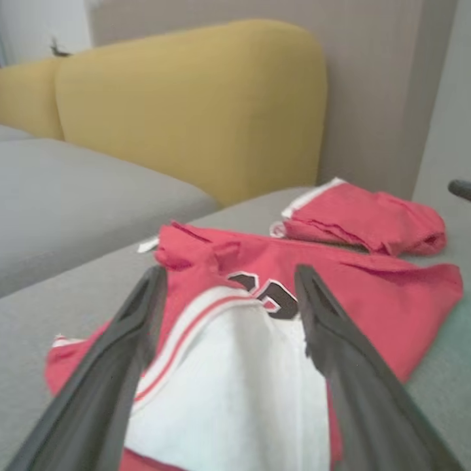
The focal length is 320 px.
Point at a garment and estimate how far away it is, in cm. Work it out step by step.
Location: (340, 214)
Edges: (290, 204), (444, 230)
Size in pixels = sqrt((444 - 290)^2 + (230 - 204)^2) = 156 px
Real size: about 18.9 cm
Depth = focal length * real size / size in pixels = 320 * 18.9 / 156 = 38.8 cm
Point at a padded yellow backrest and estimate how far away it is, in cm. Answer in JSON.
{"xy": [194, 102], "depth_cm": 74.9}
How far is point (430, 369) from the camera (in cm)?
23.1
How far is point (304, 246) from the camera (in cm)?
33.3
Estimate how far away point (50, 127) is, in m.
1.460
